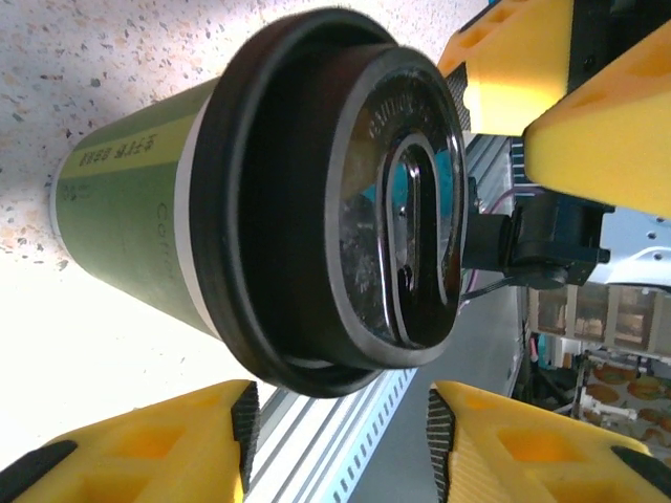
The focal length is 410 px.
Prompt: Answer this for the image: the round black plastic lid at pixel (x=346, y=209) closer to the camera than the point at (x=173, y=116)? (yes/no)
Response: yes

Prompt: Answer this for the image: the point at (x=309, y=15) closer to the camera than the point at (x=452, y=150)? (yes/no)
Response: yes

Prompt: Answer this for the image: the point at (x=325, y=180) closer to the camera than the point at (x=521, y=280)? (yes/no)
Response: yes

